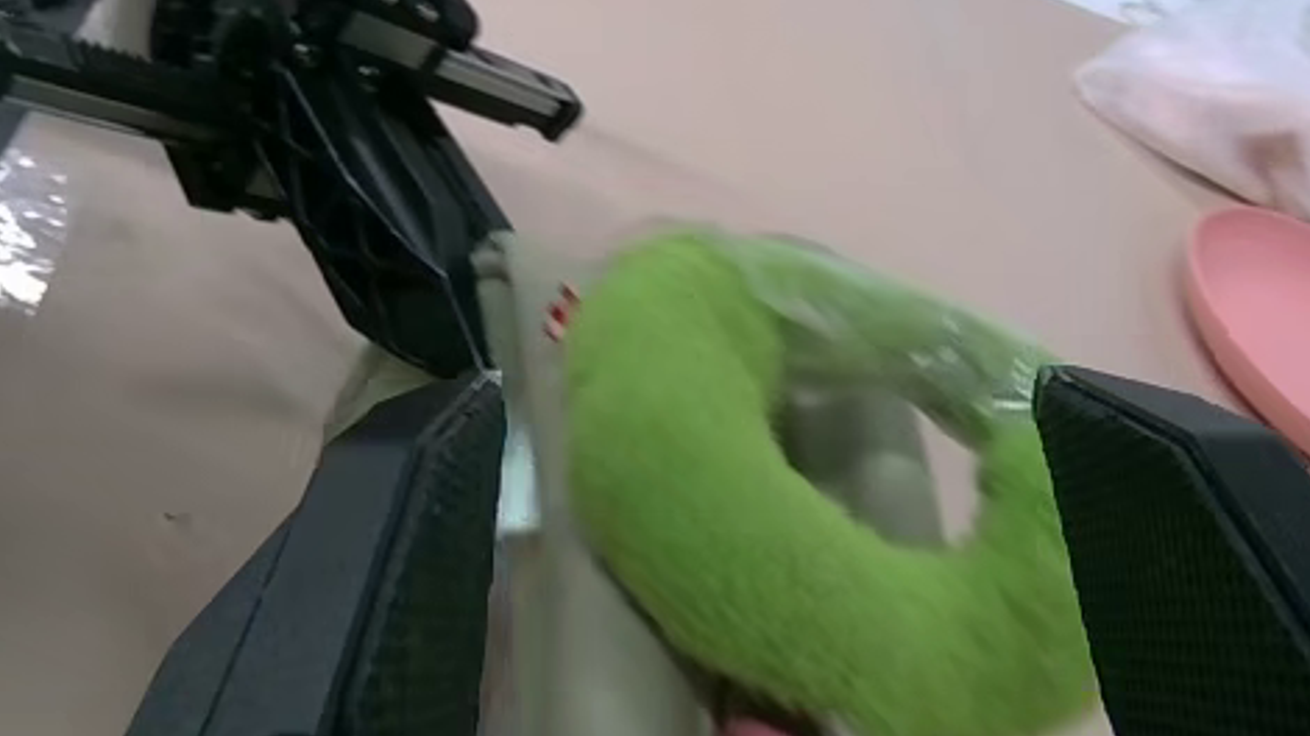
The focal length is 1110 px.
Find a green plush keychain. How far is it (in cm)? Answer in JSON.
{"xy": [937, 650], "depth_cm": 13.4}
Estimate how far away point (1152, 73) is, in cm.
65.4
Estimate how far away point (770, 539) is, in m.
0.138
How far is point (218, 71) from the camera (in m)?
0.196
